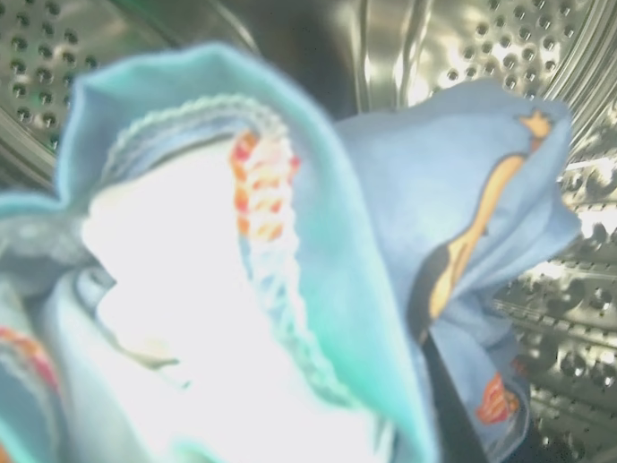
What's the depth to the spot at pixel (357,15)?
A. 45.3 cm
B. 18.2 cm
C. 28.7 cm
C. 28.7 cm
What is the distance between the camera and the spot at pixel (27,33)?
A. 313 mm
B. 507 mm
A. 313 mm
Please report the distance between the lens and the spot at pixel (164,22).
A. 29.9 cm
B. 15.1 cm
A. 29.9 cm
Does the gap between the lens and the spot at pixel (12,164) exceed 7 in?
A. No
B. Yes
B. Yes
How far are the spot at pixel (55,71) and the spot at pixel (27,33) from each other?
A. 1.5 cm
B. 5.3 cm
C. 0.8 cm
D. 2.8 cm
D. 2.8 cm
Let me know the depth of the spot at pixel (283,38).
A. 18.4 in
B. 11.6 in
B. 11.6 in
